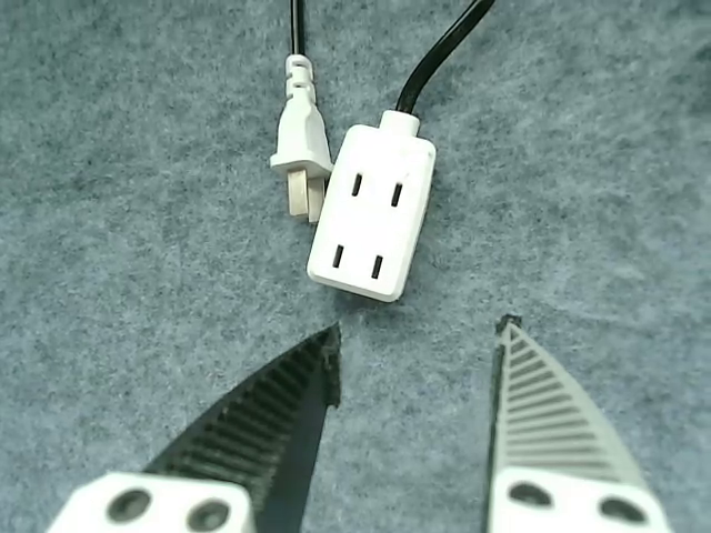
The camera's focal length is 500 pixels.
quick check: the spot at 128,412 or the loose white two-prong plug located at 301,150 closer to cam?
loose white two-prong plug located at 301,150

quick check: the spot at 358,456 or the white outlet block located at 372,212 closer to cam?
white outlet block located at 372,212

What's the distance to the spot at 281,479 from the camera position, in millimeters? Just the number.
87

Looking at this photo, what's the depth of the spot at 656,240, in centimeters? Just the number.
15

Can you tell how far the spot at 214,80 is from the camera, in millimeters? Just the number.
174

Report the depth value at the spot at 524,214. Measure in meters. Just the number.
0.16

